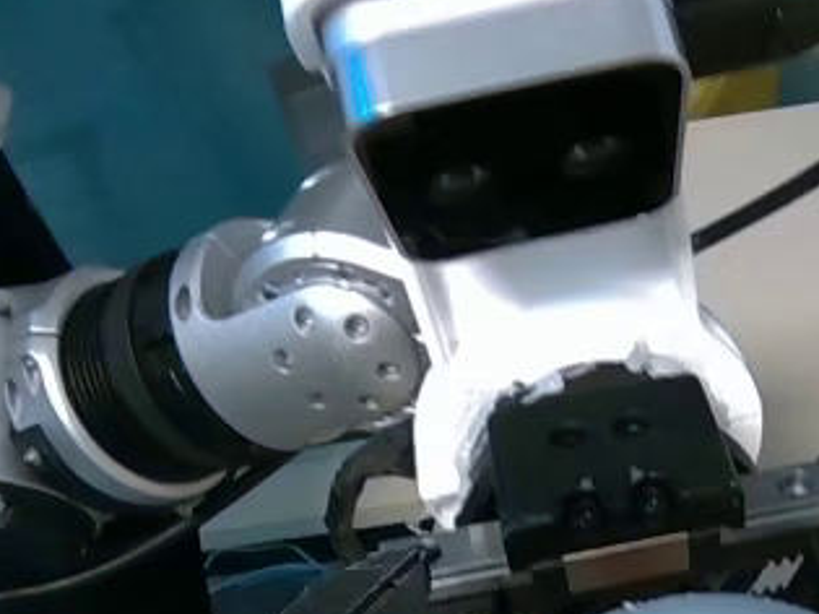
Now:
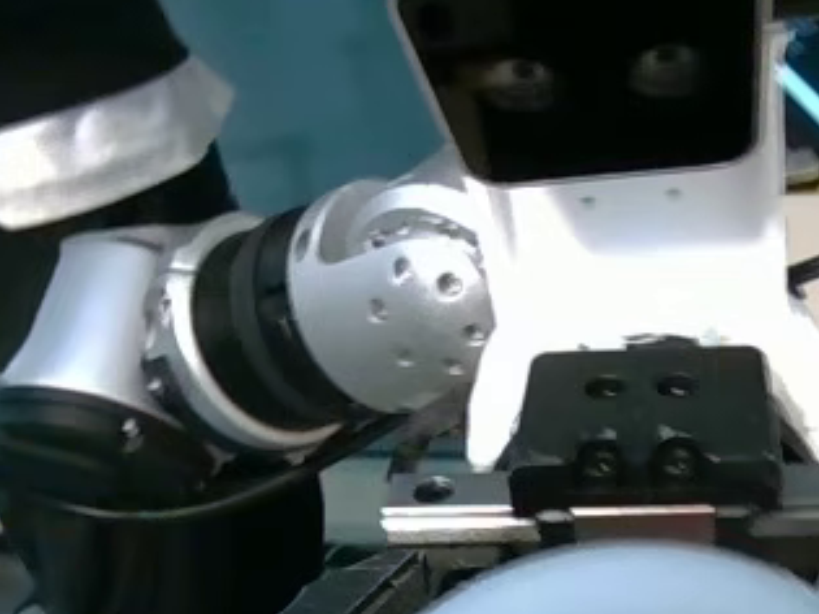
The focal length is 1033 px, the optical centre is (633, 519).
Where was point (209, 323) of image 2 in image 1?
[84, 385]
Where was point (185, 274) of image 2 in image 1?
[48, 337]
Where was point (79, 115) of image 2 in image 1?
out of view
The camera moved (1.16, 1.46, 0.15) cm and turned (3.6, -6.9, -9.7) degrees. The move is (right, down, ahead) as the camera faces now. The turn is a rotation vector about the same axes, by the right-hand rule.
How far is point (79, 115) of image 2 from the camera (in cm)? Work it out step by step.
Match in image 1: out of view, so can't triangulate
Estimated depth ≈ 72.8 cm
